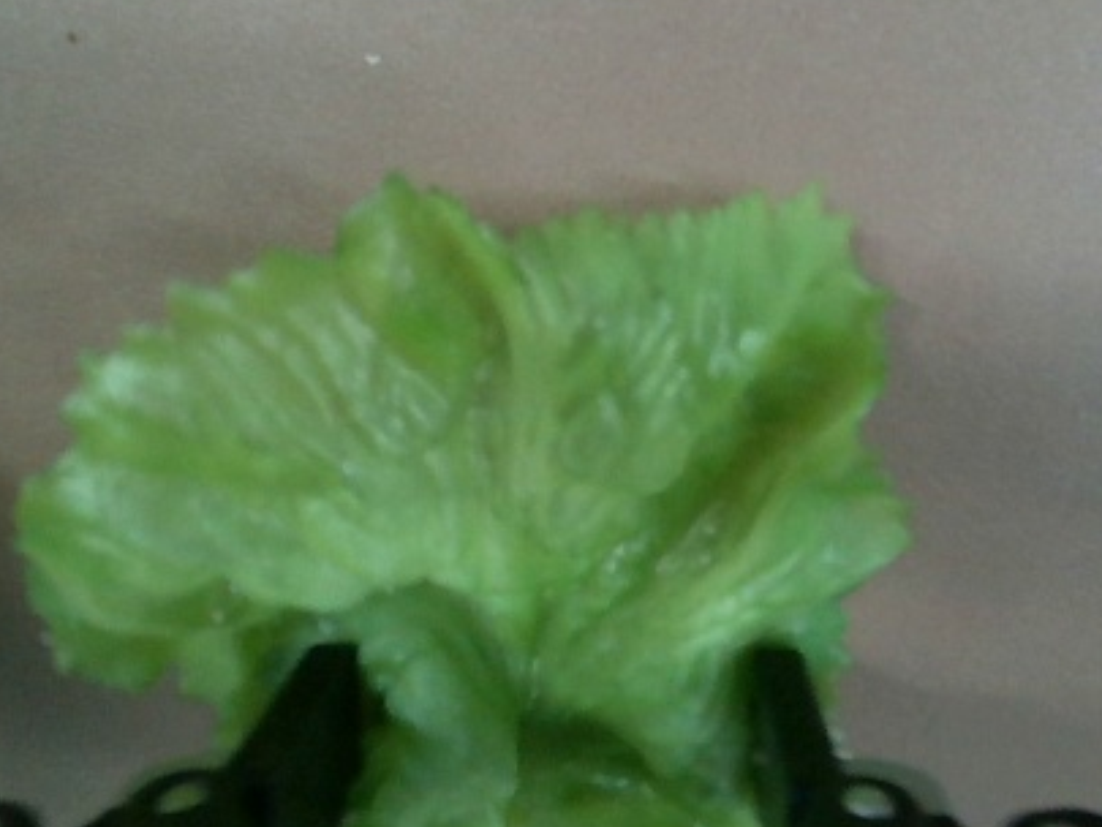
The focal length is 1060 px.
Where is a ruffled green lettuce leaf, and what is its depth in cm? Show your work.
Location: (491, 480)
Edges: (25, 571), (880, 571)
Apparent span = 880 - 25 = 855 px
True span ~ 10.3 cm
Depth = focal length * true span / apparent span = 1060 * 10.3 / 855 = 12.8 cm
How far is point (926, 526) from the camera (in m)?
0.149
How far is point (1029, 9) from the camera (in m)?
0.135
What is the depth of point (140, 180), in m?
0.140
